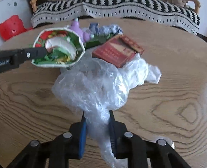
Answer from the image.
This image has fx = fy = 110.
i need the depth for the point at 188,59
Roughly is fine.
About 22cm.

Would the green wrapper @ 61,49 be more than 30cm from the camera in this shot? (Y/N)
N.

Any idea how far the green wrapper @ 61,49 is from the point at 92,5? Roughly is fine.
The distance is about 79cm.

